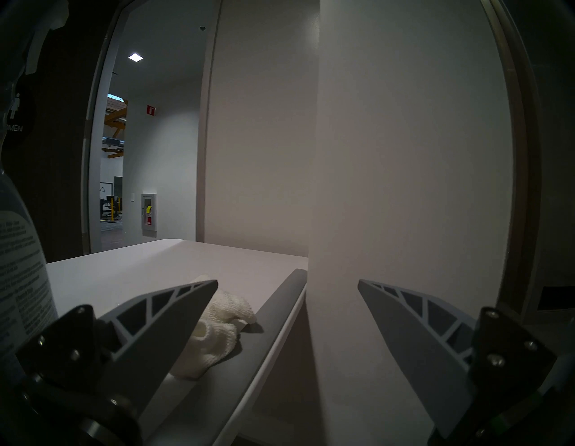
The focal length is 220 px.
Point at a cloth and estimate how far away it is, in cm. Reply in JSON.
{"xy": [212, 341], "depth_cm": 16.8}
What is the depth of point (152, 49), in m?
1.867
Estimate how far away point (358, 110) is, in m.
0.311
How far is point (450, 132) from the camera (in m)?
0.269
